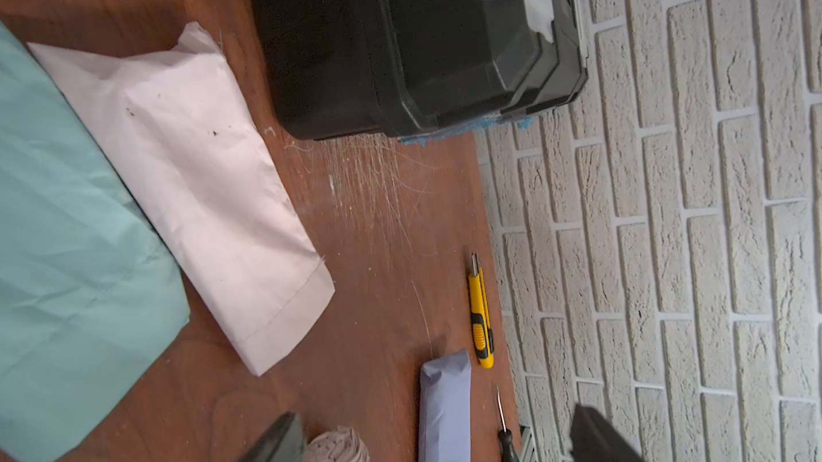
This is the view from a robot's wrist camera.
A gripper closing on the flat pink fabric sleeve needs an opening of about 0.072 m.
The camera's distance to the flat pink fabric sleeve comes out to 0.201 m.
